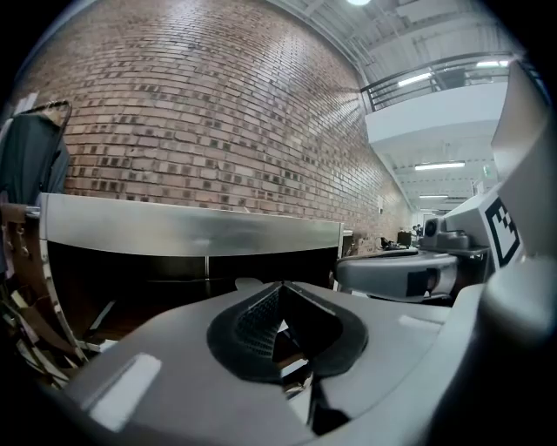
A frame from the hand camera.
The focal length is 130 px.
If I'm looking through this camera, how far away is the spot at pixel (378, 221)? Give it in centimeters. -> 208.9 cm.
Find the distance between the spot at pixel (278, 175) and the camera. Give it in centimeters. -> 86.5 cm.
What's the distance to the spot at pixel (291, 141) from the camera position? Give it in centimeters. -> 91.8 cm.
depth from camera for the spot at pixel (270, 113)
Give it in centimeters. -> 80.2 cm.
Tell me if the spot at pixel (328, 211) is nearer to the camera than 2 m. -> Yes.
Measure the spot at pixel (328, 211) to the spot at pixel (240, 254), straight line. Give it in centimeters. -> 110.0 cm.
